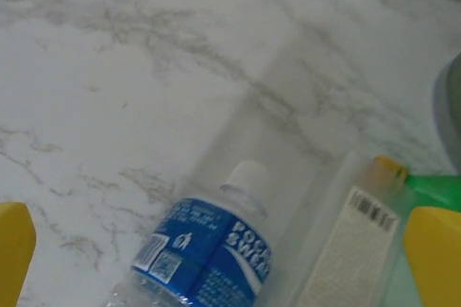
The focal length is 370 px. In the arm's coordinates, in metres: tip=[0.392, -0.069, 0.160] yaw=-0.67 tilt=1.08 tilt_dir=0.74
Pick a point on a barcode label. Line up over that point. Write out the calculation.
Barcode label: at (154, 246)
Where the gripper would land: (165, 269)
Error right in the image ≈ -0.005 m
Error up in the image ≈ 0.013 m
Image right, in the arm's axes = (cos(yaw), sin(yaw)) = (cos(-0.67), sin(-0.67)) = (0.784, -0.621)
Image up, in the arm's axes = (-sin(yaw), cos(yaw)) = (0.621, 0.784)
Move = error right × image right + error up × image up = -0.005 × (0.784, -0.621) + 0.013 × (0.621, 0.784) = (0.004, 0.013) m
Target = tip + move = (0.392, -0.069) + (0.004, 0.013) = (0.396, -0.056) m
Length of the move = √(0.004² + 0.013²) = 0.014 m
Lined up before the move (within 0.02 m)? 0.014 < 0.02, so yes
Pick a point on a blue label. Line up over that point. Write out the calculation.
Blue label: at (202, 253)
Where the gripper would land: (165, 269)
Error right in the image ≈ 0.017 m
Error up in the image ≈ 0.008 m
Image right, in the arm's axes = (cos(yaw), sin(yaw)) = (cos(-0.67), sin(-0.67)) = (0.784, -0.621)
Image up, in the arm's axes = (-sin(yaw), cos(yaw)) = (0.621, 0.784)
Move = error right × image right + error up × image up = 0.017 × (0.784, -0.621) + 0.008 × (0.621, 0.784) = (0.018, -0.004) m
Target = tip + move = (0.392, -0.069) + (0.018, -0.004) = (0.410, -0.073) m
Length of the move = √(0.018² + (-0.004)²) = 0.018 m
Lined up before the move (within 0.02 m)? 0.018 < 0.02, so yes
